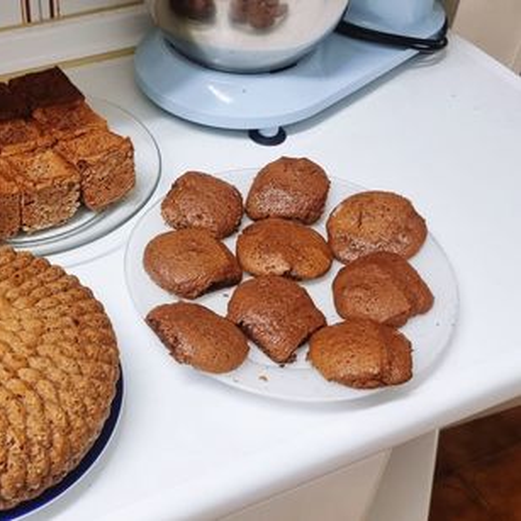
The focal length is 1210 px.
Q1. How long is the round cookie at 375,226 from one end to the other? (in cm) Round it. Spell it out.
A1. eight centimetres

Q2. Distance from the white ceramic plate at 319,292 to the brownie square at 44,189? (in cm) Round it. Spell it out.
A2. twenty-four centimetres

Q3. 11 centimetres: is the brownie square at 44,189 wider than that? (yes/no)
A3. no

